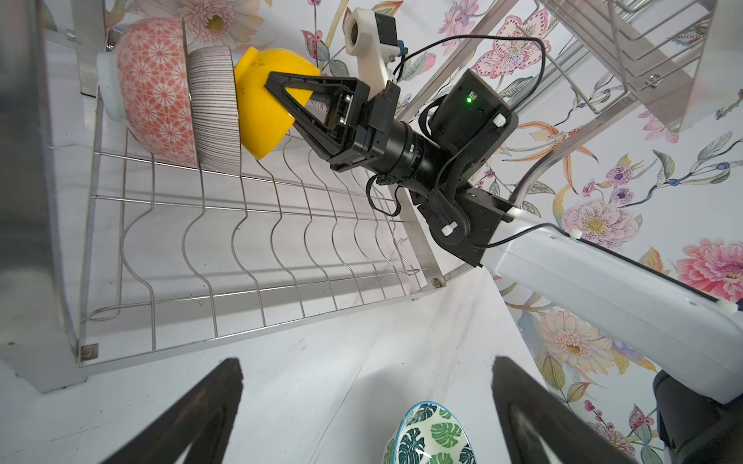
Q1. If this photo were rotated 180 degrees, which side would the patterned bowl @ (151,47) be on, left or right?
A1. right

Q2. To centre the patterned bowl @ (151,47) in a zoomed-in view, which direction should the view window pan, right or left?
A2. left

